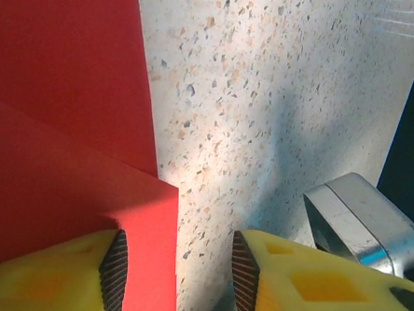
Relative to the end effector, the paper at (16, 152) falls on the left.
